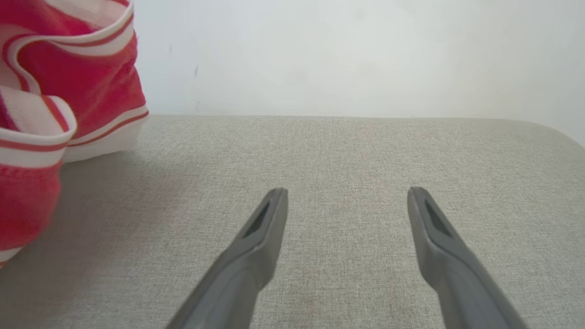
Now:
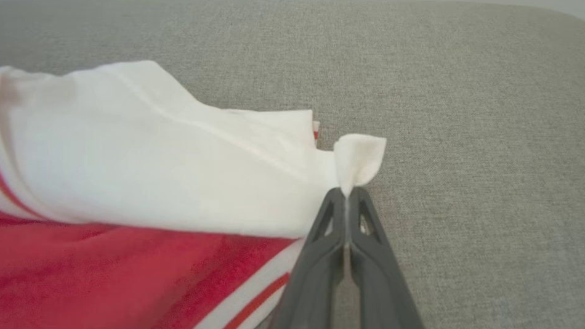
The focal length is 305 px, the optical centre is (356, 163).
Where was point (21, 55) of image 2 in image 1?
[170, 156]
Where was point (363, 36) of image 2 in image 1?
[395, 144]
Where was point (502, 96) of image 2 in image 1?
[494, 182]
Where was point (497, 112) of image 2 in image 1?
[492, 192]
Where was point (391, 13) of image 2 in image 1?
[410, 128]
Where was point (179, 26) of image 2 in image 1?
[272, 139]
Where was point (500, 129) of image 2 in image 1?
[496, 202]
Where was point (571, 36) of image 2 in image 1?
[539, 140]
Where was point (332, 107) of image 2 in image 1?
[384, 189]
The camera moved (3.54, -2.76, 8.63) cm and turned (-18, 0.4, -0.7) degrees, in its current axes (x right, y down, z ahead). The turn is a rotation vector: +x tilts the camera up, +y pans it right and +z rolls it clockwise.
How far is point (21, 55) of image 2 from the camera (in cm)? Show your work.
Match in image 1: (170, 156)
Lens distortion: too large to triangulate
Depth by eye ≈ 18.2 cm
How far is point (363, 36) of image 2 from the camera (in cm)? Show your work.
Match in image 1: (395, 144)
Lens distortion: small
Without the rotation = (395, 144) rotated by (18, -0.4, 0.7) degrees = (396, 43)
Parallax in x = 396 − 363 = 33 px
Pixels from centre = 396 − 356 = 40 px
Depth = (focal length × move right − pixels from centre × move ahead) ÷ parallax = (305 × 3.54 − 40 × 8.63) ÷ 33 = (1079.7 − 345.2) ÷ 33 = 734.5 ÷ 33 = 22.3 cm
